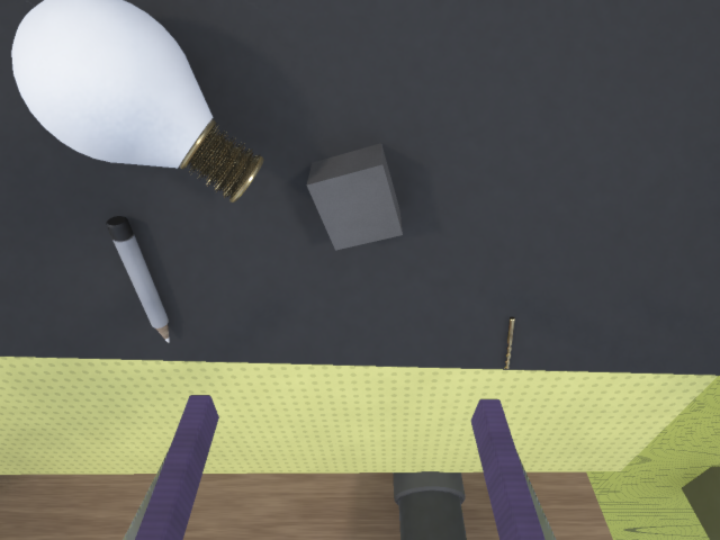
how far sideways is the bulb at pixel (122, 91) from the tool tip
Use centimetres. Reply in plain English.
To line the gripper up with the bulb at pixel (122, 91), it needs to move 7.4 centimetres to the left.
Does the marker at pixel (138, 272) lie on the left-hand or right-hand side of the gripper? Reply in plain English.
To grasp the marker at pixel (138, 272), the jaws have to slide left.
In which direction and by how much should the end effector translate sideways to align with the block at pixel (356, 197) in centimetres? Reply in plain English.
The off-center distance of the block at pixel (356, 197) from the gripper centerline is 0.3 centimetres to the right.
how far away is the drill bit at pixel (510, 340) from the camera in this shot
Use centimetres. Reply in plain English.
The distance between the lens and the drill bit at pixel (510, 340) is 28.8 centimetres.
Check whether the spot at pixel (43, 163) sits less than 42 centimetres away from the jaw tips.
Yes.
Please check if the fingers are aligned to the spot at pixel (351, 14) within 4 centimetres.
No.
